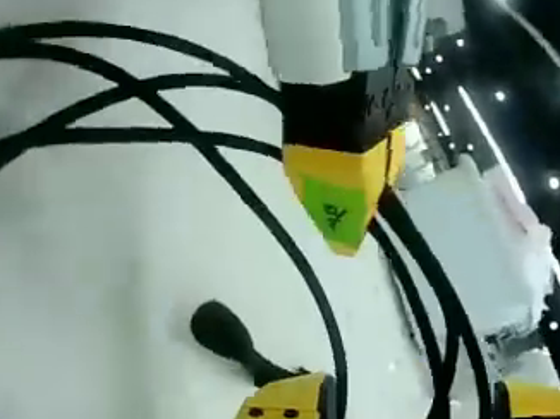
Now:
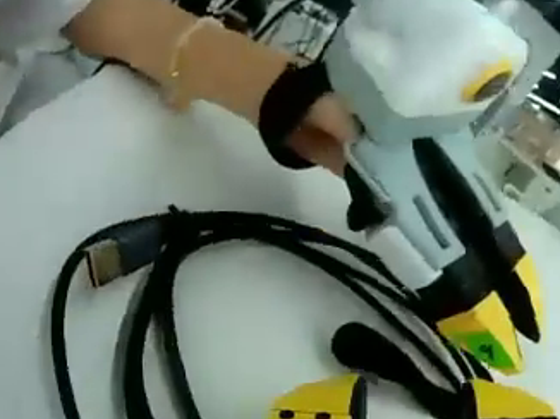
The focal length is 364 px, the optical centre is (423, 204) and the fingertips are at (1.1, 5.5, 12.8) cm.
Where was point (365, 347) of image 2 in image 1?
[223, 328]
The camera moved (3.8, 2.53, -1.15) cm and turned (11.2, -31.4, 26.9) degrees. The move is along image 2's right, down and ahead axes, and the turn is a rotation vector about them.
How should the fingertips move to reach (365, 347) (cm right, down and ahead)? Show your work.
In image 1: (223, 328)
Lens distortion: too large to triangulate
Depth by eye: about 14.0 cm
Right of the camera: about -2.4 cm
Down from the camera: about 5.9 cm
Offset = (right, down, depth) - fingertips = (-2.4, 5.9, 14.0) - (1.1, 5.5, 12.8) = (-3.5, 0.4, 1.2) cm
Would closing now pinch that exact spot? maybe
